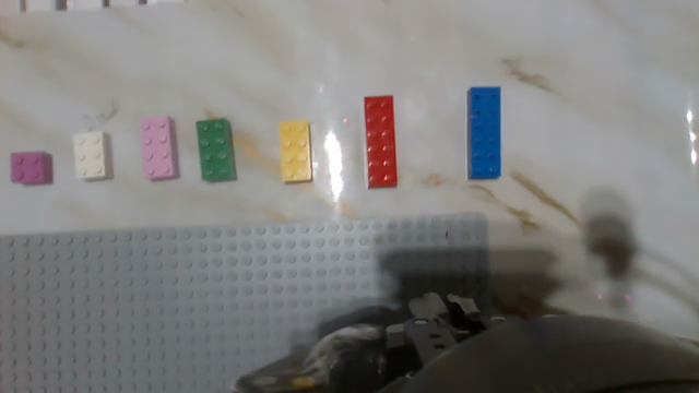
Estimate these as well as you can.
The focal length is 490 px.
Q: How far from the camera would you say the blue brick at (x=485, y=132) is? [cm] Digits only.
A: 26.4
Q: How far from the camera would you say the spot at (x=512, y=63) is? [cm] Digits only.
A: 27.5
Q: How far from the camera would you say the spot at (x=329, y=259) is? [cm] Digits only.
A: 26.9
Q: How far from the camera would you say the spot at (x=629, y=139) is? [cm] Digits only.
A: 27.4
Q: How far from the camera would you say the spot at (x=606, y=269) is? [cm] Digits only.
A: 27.1
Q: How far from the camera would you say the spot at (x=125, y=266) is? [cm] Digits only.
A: 26.7
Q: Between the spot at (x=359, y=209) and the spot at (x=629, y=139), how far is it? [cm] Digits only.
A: 15.4
